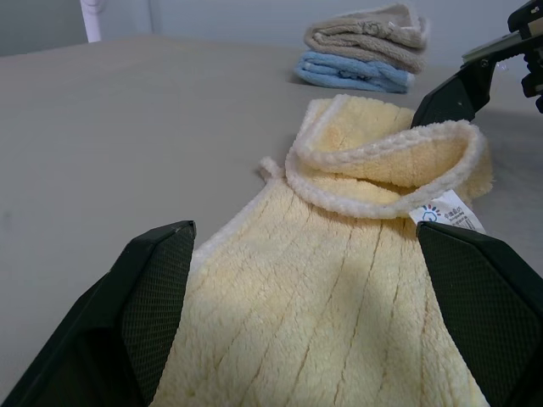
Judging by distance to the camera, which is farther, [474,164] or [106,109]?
[106,109]

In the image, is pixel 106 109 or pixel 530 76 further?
pixel 106 109

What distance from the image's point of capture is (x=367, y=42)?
1.289 ft

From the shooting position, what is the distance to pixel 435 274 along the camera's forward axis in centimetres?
9.4

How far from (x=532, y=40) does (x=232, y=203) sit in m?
0.194

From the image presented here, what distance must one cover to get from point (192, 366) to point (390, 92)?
409 mm

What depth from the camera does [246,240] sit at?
0.164m

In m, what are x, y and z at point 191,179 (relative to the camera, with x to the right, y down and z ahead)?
(-0.054, -0.017, 0.223)

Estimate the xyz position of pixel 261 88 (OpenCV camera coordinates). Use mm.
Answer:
(-12, -146, 418)

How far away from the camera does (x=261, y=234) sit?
0.552 ft

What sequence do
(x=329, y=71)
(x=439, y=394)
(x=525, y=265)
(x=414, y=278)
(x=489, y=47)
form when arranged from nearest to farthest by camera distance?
1. (x=525, y=265)
2. (x=439, y=394)
3. (x=414, y=278)
4. (x=489, y=47)
5. (x=329, y=71)

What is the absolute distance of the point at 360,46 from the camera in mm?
404

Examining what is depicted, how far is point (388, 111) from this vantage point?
0.774 ft

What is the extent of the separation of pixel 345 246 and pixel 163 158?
0.152 meters

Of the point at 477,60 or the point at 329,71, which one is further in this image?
the point at 329,71

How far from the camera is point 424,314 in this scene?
0.131 m

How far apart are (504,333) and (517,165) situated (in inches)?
9.77

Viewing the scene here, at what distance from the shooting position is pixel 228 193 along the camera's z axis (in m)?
0.210

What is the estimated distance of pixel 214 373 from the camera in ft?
0.365

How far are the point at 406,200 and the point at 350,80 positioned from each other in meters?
0.305

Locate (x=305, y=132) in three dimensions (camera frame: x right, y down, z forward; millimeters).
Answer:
(22, -46, 213)

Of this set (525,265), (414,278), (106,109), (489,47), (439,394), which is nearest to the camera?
(525,265)

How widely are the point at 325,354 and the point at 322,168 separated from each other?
10.6 centimetres
